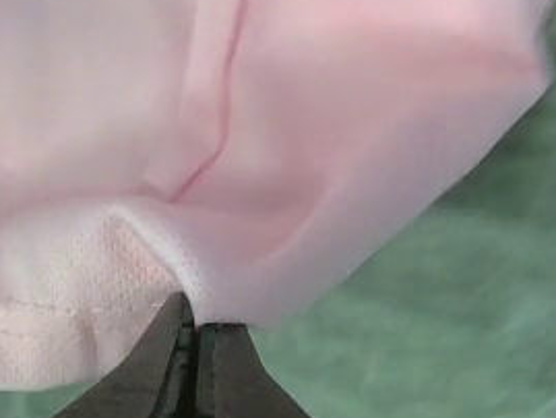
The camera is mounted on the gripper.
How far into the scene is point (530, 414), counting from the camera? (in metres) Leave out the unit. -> 0.221
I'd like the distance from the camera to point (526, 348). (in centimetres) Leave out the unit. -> 21.5
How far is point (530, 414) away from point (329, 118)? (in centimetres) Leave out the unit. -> 9.8
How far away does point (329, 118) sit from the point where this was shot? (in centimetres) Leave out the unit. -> 19.4
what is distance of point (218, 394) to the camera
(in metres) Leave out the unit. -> 0.096
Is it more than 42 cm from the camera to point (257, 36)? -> No
